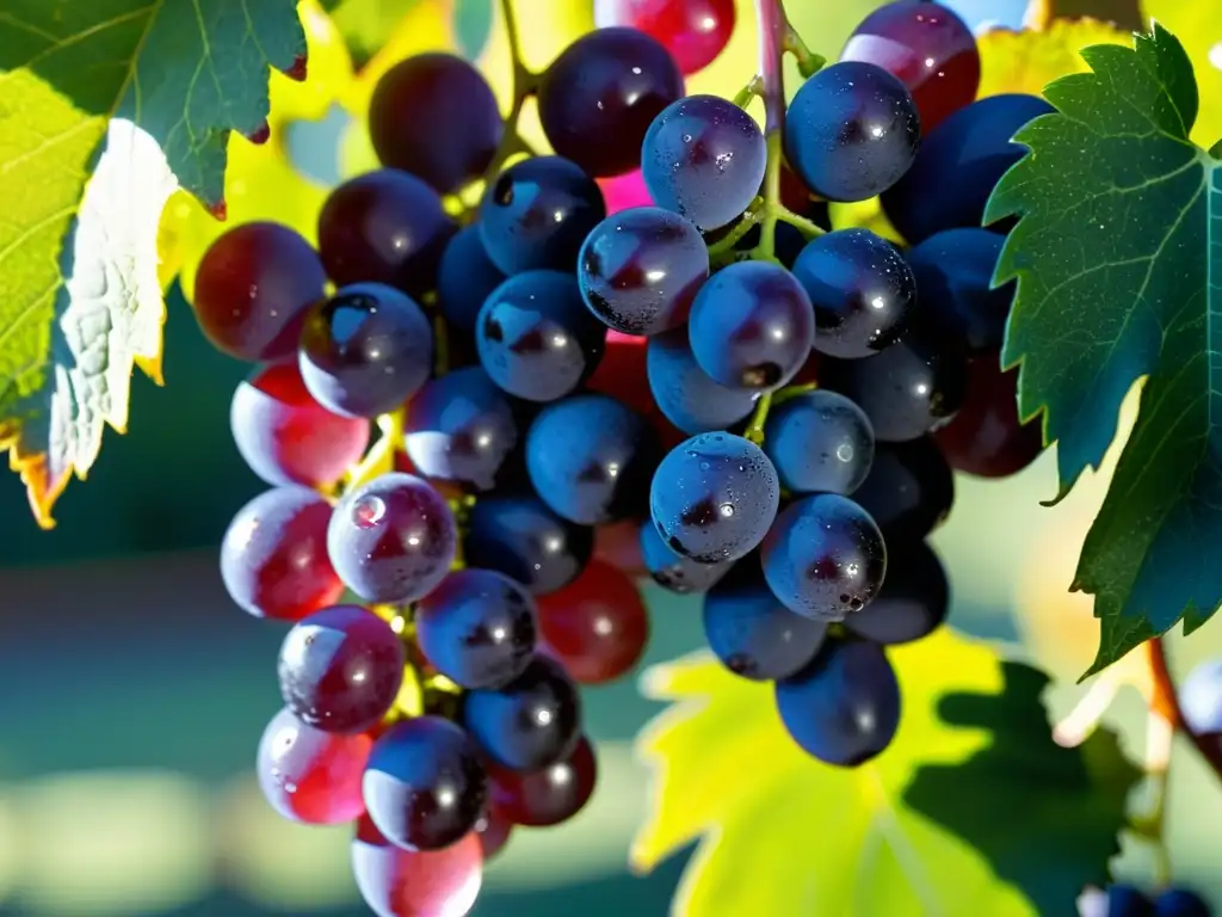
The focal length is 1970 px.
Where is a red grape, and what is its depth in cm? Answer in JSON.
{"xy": [257, 290], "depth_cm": 23.7}
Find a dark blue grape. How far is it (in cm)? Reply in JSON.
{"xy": [961, 166], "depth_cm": 22.1}
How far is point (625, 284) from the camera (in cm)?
19.9
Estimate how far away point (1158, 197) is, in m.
0.21
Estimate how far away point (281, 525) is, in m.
0.24
